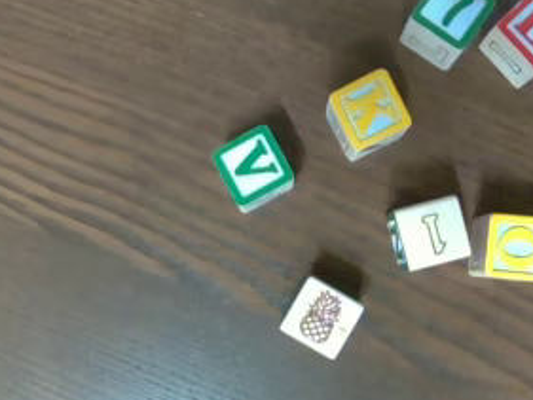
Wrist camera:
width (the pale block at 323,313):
29 mm.
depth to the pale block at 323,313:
291 mm.
